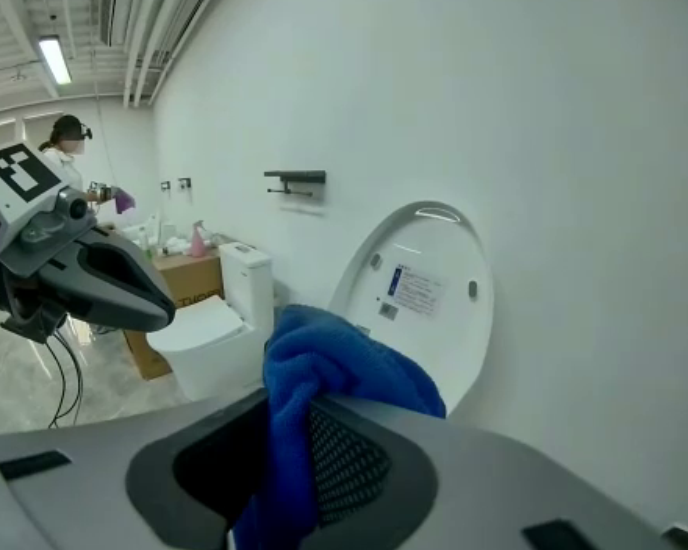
Q1. What depth does the camera see the surface at <249, 321> at?
A1. roughly 1076 mm

Q2. Which one is more distant from the lens: the surface at <222, 292> or the surface at <366, 372>?
A2. the surface at <222, 292>

Q3. Is the separation between the surface at <160, 333> and the camera under 470 mm?
A3. nope

Q4. I'd like the distance from the camera to the surface at <160, 305>.
A4. roughly 148 mm

Q5. Judging by depth only, is the surface at <185, 105> nearer to the viewer than the surface at <211, 311>?
A5. nope

